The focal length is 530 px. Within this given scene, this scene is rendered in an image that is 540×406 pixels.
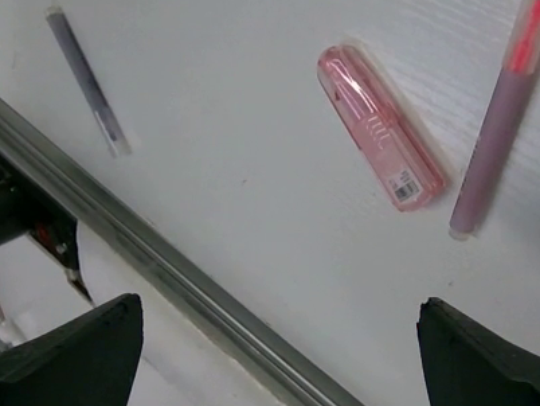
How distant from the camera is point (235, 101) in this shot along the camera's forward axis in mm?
317

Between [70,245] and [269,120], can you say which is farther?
[70,245]

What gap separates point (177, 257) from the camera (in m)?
0.46

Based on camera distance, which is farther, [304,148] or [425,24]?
[304,148]

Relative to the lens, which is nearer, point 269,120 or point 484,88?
point 484,88

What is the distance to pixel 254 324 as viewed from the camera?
41.1cm

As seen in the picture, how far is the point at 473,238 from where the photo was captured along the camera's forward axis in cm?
24.2

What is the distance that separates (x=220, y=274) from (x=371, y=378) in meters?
0.14

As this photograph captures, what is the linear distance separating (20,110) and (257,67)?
0.35m

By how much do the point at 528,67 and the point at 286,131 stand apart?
0.451ft

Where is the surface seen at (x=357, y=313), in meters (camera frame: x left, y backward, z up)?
(-0.054, -0.319, -0.068)

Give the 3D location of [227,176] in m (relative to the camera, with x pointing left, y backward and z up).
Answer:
(0.028, -0.352, 0.017)

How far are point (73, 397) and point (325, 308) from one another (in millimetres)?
248

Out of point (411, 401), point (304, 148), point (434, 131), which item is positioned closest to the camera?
point (434, 131)

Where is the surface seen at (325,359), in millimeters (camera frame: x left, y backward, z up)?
(-39, -362, -110)

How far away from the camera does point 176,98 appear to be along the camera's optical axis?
0.36 metres

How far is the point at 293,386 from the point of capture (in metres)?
0.41

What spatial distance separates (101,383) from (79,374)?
1.3cm

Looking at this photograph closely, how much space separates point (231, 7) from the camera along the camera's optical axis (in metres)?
0.29

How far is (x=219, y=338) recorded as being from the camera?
45.4cm

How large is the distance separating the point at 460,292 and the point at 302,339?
142 mm

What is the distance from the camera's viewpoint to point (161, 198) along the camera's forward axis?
1.390ft

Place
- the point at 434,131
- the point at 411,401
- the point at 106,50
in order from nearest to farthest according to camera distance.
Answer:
1. the point at 434,131
2. the point at 411,401
3. the point at 106,50
